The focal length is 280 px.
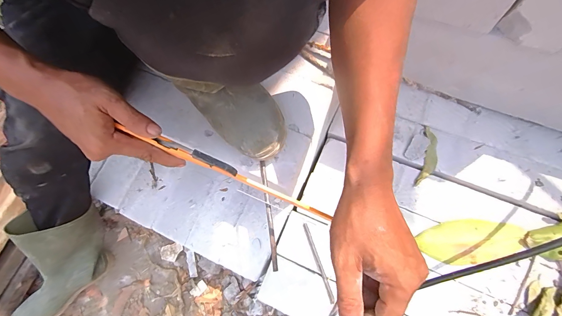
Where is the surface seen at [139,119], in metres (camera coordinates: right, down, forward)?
(-0.152, -0.041, 0.299)

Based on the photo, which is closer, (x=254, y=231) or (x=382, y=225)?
(x=382, y=225)

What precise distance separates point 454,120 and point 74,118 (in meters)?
0.714

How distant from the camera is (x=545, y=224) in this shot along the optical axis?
22.46 inches

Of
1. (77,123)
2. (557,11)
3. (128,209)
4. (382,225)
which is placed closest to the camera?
(382,225)

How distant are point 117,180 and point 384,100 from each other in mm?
675

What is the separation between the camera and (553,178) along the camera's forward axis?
23.21 inches

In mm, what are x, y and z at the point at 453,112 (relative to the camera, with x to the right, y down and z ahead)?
(401, -106, 651)

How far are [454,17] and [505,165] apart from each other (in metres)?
0.346

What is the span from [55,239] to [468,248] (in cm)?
89.7

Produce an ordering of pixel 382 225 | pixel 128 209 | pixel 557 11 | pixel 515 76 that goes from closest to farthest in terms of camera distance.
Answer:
pixel 382 225 < pixel 557 11 < pixel 515 76 < pixel 128 209

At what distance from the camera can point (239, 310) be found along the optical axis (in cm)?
79.2

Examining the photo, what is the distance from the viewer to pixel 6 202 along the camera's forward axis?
708 millimetres

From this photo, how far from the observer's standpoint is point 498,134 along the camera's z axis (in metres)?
0.629

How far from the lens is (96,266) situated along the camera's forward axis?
785 millimetres

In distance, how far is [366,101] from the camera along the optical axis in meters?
0.262

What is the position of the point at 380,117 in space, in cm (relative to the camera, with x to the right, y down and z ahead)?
(9.2, -3.8, 25.9)

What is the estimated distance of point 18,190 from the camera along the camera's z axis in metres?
0.516

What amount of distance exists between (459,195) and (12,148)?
843 millimetres

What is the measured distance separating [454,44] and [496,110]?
230mm

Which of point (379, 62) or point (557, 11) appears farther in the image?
point (557, 11)

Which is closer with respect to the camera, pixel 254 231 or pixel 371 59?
pixel 371 59

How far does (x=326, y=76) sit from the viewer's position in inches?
19.53
